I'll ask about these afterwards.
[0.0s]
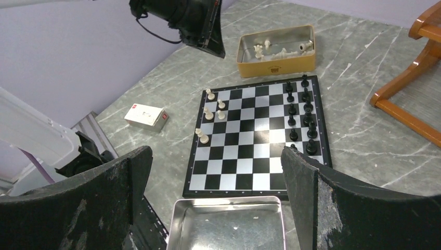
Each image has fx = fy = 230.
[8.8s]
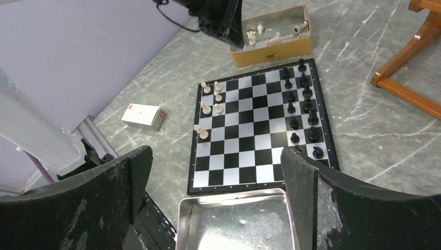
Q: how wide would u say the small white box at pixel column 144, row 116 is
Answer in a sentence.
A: A grasp on the small white box at pixel column 144, row 116 requires a jaw opening of about 6.1 centimetres.
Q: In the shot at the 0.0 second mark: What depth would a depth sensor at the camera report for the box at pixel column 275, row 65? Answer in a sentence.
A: Along the camera's viewing axis, the box at pixel column 275, row 65 is 54.4 centimetres out.
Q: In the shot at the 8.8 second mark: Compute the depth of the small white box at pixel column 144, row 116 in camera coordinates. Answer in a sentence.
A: The scene depth at the small white box at pixel column 144, row 116 is 57.2 centimetres.
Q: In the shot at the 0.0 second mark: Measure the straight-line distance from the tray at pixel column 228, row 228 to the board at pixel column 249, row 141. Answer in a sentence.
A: The Euclidean distance from the tray at pixel column 228, row 228 to the board at pixel column 249, row 141 measures 17.2 centimetres.
